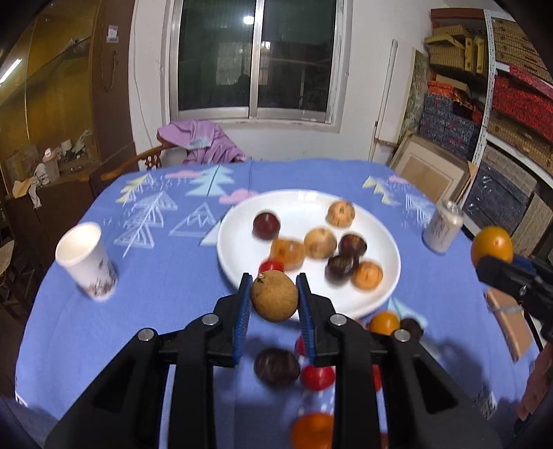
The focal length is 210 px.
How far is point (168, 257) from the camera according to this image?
0.928 feet

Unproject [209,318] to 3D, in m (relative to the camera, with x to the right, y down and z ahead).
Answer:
(-0.026, 0.037, 0.078)

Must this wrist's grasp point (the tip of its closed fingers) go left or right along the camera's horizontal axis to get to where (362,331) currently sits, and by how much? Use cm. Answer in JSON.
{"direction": "right", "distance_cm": 3.5}

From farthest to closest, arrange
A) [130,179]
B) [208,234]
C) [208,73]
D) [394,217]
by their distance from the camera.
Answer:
[208,73] > [130,179] > [394,217] > [208,234]

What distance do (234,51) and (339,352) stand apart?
60.70 inches

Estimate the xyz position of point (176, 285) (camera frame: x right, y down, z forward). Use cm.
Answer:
(-12.4, 7.4, 24.6)

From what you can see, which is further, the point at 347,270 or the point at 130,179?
the point at 130,179

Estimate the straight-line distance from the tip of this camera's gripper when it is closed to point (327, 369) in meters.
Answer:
0.11

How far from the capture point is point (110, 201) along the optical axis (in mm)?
386

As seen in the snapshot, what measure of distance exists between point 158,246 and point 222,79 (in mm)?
1316

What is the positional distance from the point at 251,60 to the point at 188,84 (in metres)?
0.45

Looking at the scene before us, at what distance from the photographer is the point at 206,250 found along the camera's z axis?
11.83 inches

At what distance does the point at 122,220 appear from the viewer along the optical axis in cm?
34.0

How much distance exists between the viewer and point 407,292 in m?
0.25

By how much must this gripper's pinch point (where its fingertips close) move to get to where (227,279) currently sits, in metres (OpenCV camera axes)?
(-0.057, 0.032, 0.132)

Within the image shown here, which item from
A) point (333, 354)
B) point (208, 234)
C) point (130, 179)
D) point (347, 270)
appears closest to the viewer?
point (333, 354)

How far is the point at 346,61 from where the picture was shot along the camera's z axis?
103.2cm

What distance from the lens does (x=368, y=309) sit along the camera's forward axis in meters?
0.19

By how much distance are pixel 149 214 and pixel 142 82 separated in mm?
1164

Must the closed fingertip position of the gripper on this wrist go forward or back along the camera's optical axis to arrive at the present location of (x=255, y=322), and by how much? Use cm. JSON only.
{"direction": "forward", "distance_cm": 8.8}

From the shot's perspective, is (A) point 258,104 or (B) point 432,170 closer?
(B) point 432,170

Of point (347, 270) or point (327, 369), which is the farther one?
point (347, 270)

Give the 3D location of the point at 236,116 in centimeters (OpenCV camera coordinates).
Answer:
(-24.6, -75.0, 128.5)

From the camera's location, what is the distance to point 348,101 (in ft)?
3.89

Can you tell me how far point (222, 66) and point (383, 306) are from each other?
150.7 cm

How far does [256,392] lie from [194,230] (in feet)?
0.85

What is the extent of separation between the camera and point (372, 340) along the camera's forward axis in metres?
0.07
